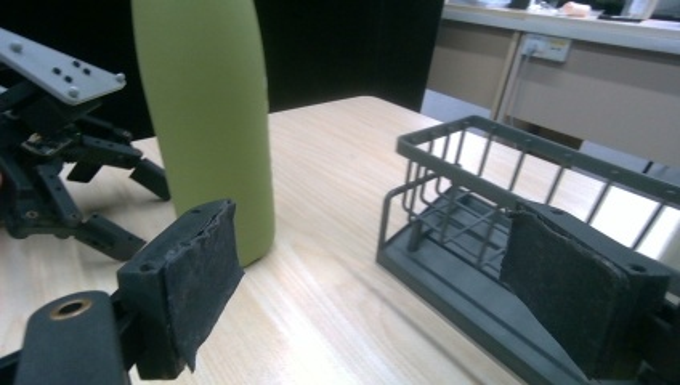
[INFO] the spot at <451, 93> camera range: 182.5 centimetres
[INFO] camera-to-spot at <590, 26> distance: 127.0 centimetres
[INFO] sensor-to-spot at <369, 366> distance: 20.2 centimetres
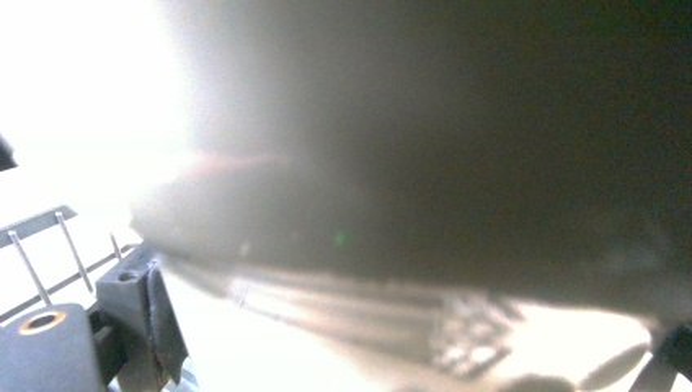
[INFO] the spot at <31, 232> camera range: 16.6 centimetres
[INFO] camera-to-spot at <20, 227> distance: 16.3 centimetres
